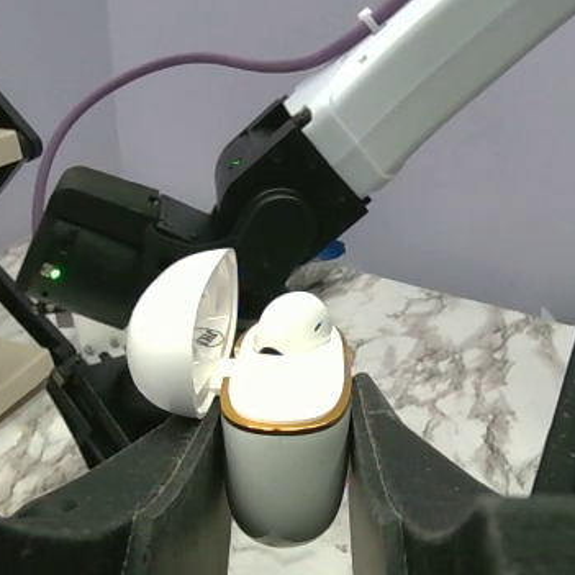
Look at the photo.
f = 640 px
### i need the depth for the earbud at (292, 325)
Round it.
Around 5 inches.

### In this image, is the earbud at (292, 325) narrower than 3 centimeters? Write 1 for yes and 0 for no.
1

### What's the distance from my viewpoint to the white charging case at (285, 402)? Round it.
4 inches, roughly.

